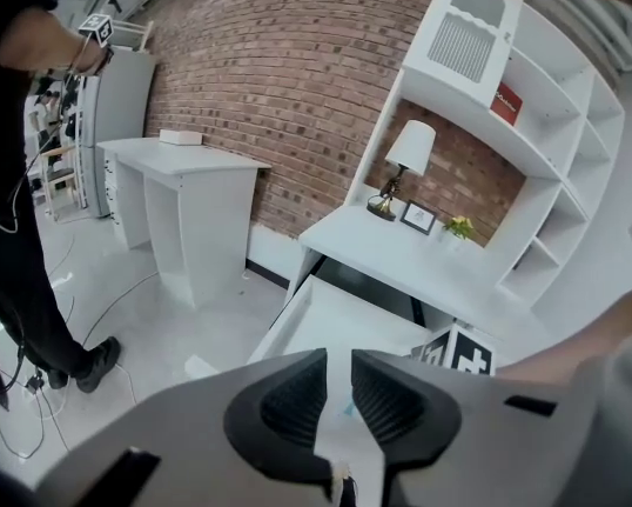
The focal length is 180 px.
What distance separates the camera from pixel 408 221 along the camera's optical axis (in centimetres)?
73.2

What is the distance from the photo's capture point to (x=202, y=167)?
610 mm

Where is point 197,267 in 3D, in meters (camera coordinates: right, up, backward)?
(-0.594, -0.065, -0.826)

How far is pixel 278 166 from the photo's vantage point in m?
0.97

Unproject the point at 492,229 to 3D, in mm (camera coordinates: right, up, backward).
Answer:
(915, 137, -665)

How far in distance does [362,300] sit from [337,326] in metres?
0.09

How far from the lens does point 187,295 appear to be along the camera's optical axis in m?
0.88

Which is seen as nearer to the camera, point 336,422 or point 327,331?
point 336,422

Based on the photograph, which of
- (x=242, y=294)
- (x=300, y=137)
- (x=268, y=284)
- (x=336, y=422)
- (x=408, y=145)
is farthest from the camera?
(x=268, y=284)

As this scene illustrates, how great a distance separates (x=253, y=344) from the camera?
89.1 cm

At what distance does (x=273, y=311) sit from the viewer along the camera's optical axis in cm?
110.8

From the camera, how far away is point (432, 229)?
0.73m

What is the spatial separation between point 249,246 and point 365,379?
50.47 inches

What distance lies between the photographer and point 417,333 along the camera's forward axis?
0.37m

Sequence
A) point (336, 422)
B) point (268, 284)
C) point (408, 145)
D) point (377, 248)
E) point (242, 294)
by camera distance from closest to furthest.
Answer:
point (336, 422) < point (377, 248) < point (408, 145) < point (242, 294) < point (268, 284)

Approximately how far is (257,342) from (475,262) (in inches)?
47.66

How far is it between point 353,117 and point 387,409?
1.00 metres

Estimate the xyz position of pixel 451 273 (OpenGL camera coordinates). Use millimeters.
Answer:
(391, -56, -426)

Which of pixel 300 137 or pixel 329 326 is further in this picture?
pixel 300 137

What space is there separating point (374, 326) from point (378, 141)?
659 millimetres

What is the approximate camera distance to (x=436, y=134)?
623 millimetres

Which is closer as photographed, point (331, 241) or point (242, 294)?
point (331, 241)

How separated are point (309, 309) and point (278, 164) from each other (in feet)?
2.83
